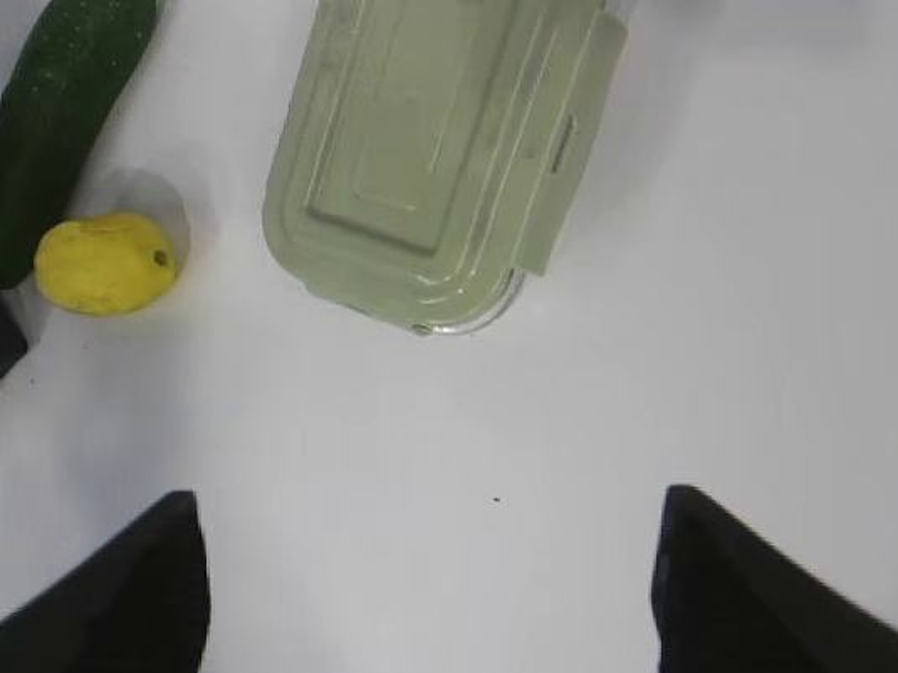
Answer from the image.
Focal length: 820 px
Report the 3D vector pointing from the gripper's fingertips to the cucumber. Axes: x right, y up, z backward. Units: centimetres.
(-17.0, 13.9, -25.9)
